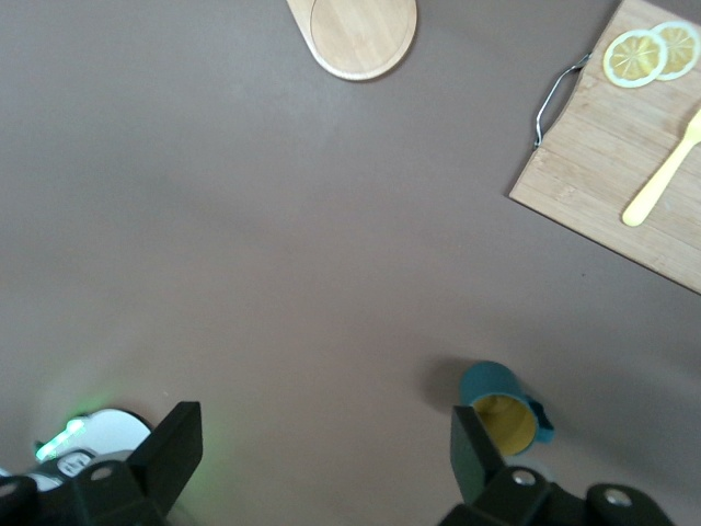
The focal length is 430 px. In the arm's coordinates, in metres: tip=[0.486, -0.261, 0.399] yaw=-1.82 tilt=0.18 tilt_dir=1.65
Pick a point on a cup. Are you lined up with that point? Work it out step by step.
Cup: at (515, 419)
Where the gripper would land: (398, 270)
Offset right in the image ≈ 0.143 m
Offset up in the image ≈ -0.169 m
Image right, in the arm's axes = (cos(yaw), sin(yaw)) = (cos(-1.82), sin(-1.82)) = (-0.247, -0.969)
Image up, in the arm's axes = (-sin(yaw), cos(yaw)) = (0.969, -0.247)
Move = offset right × image right + offset up × image up = 0.143 × (-0.247, -0.969) + (-0.169) × (0.969, -0.247) = (-0.199, -0.097) m
Goal = tip + move = (0.486, -0.261) + (-0.199, -0.097) = (0.287, -0.358) m
Distance to move = √((-0.199)² + (-0.097)²) = 0.221 m
Lined up (within 0.02 m)? 0.221 ≥ 0.02, so no
